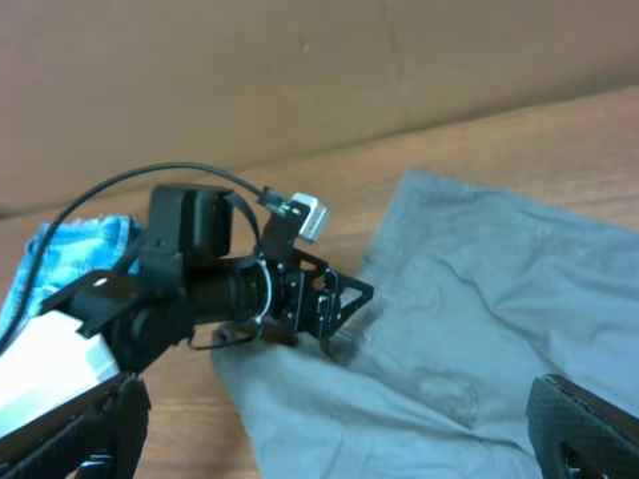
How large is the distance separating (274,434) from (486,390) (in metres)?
0.245

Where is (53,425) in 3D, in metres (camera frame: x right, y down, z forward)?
(-0.042, 0.029, 0.069)

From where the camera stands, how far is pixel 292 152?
706mm

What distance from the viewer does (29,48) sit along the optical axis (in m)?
0.520

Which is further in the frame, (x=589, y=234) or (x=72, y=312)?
(x=589, y=234)

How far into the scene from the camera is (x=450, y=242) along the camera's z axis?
0.540 metres

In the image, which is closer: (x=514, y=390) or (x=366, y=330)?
(x=514, y=390)

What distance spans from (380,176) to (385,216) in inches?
2.81

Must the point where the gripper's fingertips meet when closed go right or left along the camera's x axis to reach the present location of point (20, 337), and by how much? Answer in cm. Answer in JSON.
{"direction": "left", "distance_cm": 20.1}

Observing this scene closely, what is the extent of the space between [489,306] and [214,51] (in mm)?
440

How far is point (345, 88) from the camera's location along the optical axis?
0.575 m

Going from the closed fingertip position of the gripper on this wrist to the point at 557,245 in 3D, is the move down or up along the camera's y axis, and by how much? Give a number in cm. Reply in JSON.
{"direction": "up", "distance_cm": 2.8}

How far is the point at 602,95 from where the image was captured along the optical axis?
563mm

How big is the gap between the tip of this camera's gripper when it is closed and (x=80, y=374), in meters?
0.249

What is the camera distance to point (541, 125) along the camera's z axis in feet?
1.883

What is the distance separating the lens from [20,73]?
21.91 inches

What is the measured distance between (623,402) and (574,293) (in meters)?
0.115

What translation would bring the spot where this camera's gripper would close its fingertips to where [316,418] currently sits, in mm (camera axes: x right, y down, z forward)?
(-7, 171, 401)

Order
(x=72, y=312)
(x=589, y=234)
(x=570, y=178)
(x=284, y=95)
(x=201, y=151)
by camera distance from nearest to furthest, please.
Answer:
(x=72, y=312) < (x=589, y=234) < (x=570, y=178) < (x=284, y=95) < (x=201, y=151)

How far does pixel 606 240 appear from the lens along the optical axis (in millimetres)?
473

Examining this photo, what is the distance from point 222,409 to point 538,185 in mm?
488

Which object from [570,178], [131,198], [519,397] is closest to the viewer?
[519,397]

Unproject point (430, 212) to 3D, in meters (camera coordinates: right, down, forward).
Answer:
(0.150, -0.037, 0.574)

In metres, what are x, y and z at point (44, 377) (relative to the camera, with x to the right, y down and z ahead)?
(-0.166, 0.083, 0.267)

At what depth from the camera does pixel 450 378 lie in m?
0.466

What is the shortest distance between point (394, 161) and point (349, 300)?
25.5 cm
